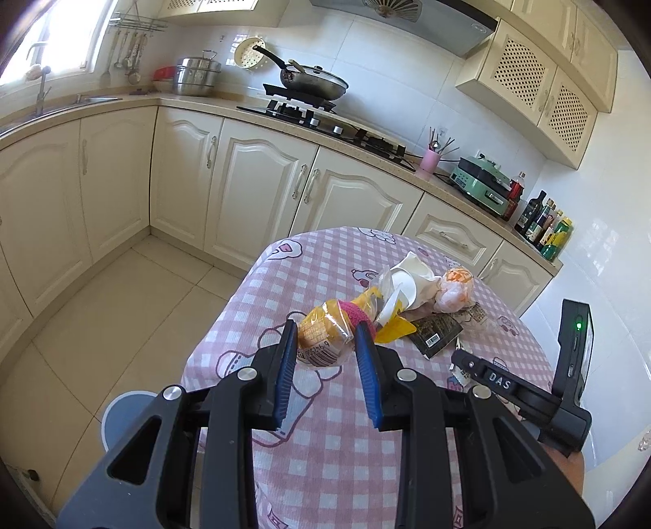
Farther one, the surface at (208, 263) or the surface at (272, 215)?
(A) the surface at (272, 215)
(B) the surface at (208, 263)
B
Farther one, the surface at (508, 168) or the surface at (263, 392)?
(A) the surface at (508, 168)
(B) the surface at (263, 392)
A
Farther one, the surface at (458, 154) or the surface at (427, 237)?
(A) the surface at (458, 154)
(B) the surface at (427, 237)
A
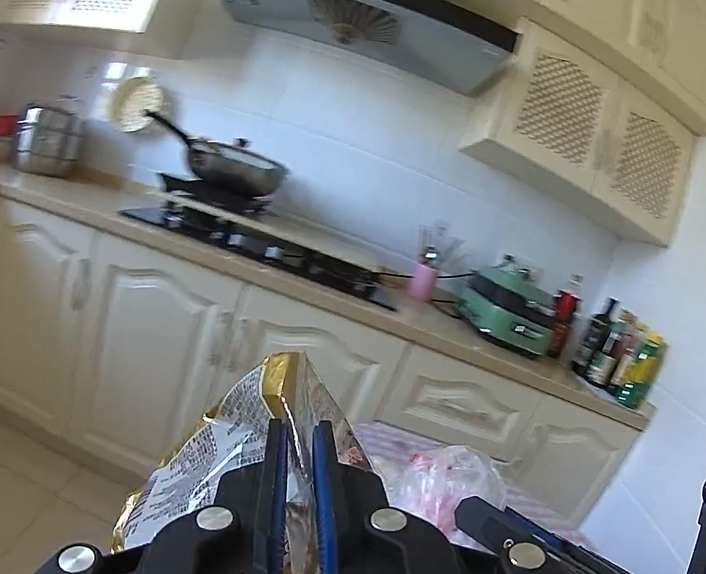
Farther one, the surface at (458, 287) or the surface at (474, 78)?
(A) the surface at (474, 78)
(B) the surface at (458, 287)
B
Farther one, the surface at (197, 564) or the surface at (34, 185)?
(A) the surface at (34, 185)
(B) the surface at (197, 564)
A
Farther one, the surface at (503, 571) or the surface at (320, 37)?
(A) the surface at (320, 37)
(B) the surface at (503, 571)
A
